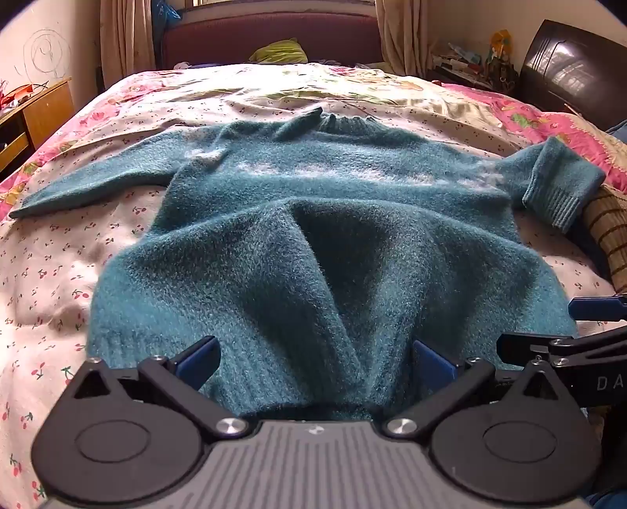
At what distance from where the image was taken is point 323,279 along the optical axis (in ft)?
0.601

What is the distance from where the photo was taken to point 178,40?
1.481 m

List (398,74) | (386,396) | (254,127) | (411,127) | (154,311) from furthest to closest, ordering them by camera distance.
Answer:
(398,74), (411,127), (254,127), (154,311), (386,396)

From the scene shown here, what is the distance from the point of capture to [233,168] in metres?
0.351

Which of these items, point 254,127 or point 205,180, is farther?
point 254,127

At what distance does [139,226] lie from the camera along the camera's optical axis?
0.908 ft

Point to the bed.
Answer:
[51, 274]

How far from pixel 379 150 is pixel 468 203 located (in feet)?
0.547

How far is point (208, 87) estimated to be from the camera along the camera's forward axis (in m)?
0.692

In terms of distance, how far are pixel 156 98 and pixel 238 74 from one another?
396mm

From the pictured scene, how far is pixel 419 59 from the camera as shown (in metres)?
1.505

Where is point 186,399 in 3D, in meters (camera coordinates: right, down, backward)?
(-0.035, 0.035, -0.069)

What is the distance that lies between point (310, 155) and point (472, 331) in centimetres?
31.1

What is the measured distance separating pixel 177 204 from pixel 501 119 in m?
0.926

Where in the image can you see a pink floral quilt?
(568, 129)

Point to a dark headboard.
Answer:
(572, 71)

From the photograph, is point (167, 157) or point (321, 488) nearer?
point (321, 488)

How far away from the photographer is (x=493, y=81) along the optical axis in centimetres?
112.7

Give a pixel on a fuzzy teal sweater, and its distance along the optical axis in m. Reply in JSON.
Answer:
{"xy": [314, 219], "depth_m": 0.214}

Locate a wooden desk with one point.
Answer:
(35, 110)

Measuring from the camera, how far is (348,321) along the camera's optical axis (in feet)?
0.586

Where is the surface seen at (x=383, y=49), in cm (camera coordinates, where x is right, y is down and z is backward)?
(47.9, -157.4, -158.7)
